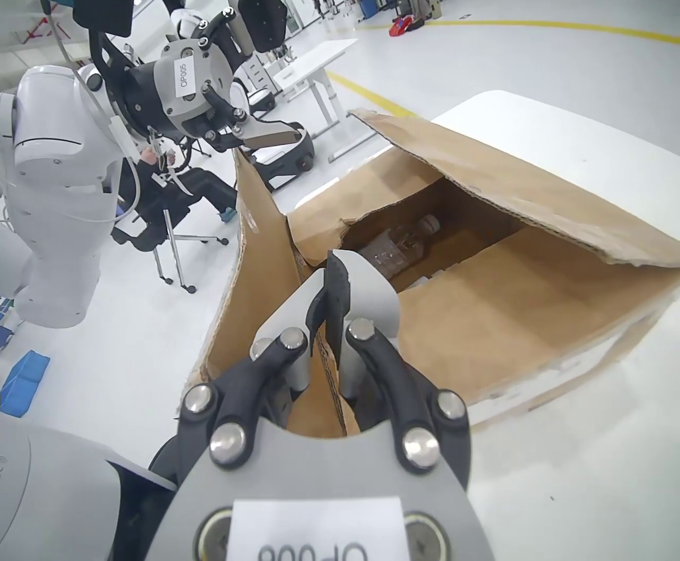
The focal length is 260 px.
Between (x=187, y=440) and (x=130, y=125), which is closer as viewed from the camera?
(x=187, y=440)

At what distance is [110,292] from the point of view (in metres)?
2.594

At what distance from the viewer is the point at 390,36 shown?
3550 millimetres

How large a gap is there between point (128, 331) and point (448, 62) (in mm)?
3566

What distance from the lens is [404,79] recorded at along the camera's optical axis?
2.370m

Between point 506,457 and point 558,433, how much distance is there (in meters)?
0.054

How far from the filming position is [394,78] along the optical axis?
2.509 meters

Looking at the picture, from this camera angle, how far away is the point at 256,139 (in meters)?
0.208

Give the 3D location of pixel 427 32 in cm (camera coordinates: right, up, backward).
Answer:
(123.8, 302.7, -295.2)

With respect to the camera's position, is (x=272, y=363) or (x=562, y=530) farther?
(x=562, y=530)

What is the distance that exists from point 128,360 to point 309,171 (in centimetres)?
198.8

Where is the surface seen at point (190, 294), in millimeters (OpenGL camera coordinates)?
(-1038, -158, -1908)

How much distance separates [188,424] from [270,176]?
228.4 centimetres

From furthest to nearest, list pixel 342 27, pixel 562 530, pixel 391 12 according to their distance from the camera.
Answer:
pixel 342 27, pixel 391 12, pixel 562 530

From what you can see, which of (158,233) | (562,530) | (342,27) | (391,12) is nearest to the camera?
(562,530)

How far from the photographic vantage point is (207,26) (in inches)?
8.00

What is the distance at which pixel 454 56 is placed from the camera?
2.186 metres

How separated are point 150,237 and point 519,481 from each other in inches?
86.20

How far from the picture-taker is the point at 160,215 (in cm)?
174.0

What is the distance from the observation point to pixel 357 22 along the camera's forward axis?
5.459 m

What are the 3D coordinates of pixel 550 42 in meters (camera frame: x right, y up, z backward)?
(1.626, 1.690, -1.615)

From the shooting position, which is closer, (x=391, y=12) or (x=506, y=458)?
(x=506, y=458)

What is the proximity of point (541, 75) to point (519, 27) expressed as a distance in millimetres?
1062
